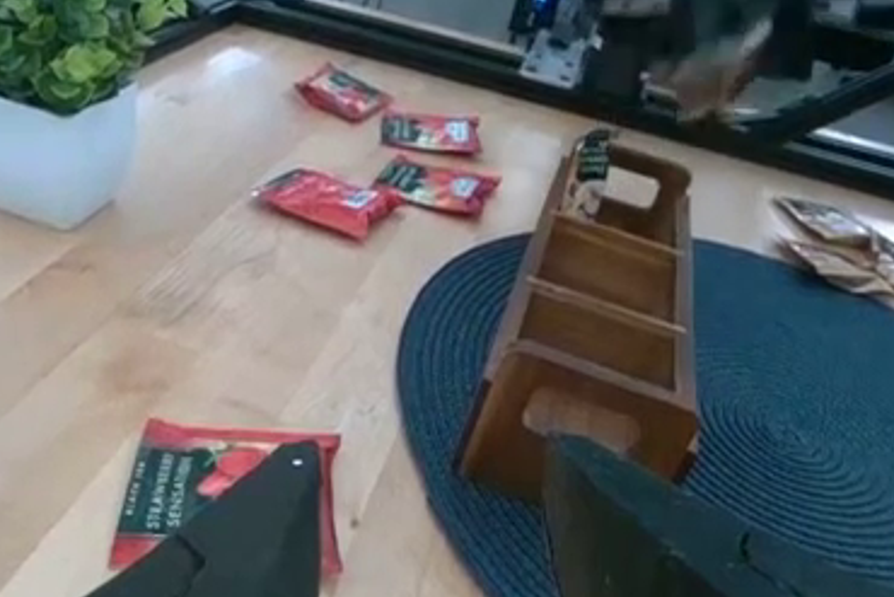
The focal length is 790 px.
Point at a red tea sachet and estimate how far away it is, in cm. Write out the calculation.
Position in the image: (448, 189)
Edges: (379, 174), (485, 197)
Apparent size = sqrt((485 - 379)^2 + (197 - 174)^2) = 108 px
Actual size: about 7.2 cm
Distance = focal length * actual size / apparent size = 790 * 7.2 / 108 = 52.7 cm
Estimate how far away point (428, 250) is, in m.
0.457
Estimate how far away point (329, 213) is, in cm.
45.6
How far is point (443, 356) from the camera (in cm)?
37.3
